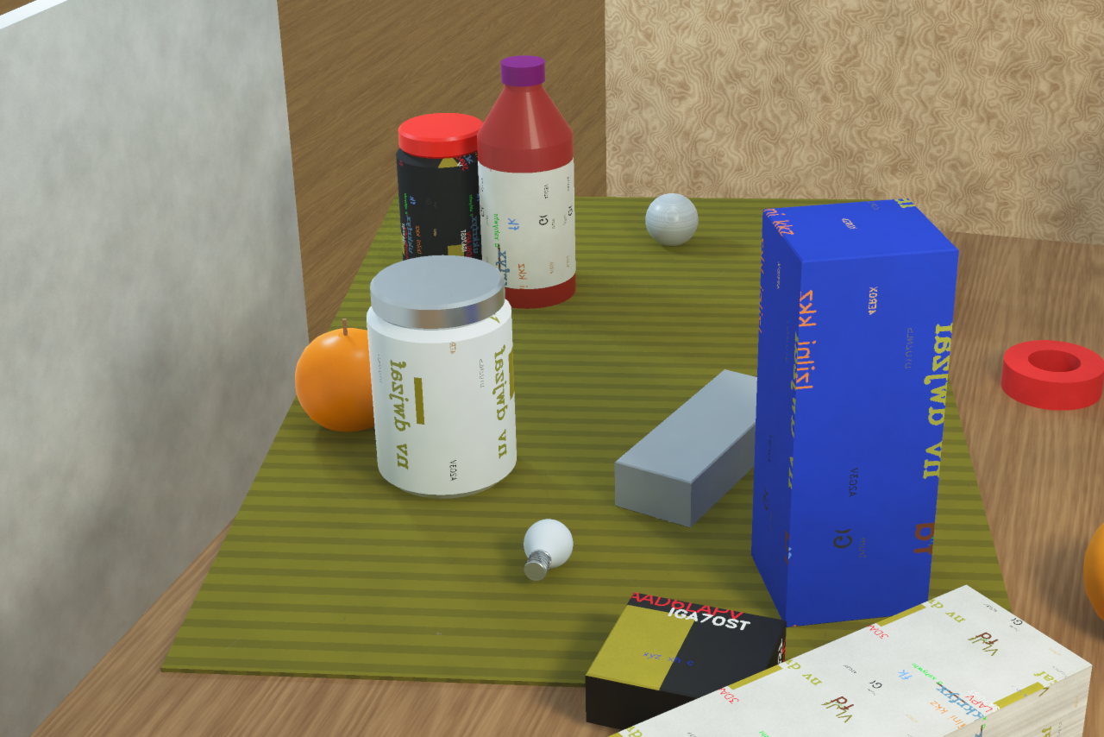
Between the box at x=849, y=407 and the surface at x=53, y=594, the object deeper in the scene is the surface at x=53, y=594.
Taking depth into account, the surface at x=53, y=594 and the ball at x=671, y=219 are 1.7 feet apart.
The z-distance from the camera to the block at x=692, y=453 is 3.1 feet.
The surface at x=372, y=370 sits 3.1 feet from the camera.
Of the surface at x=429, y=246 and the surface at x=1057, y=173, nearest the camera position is the surface at x=429, y=246.
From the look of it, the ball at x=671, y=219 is 4.2 feet from the camera.
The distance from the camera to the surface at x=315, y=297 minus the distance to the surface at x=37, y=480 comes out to 6.7 feet.
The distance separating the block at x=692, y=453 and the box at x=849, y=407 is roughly 0.5 feet.
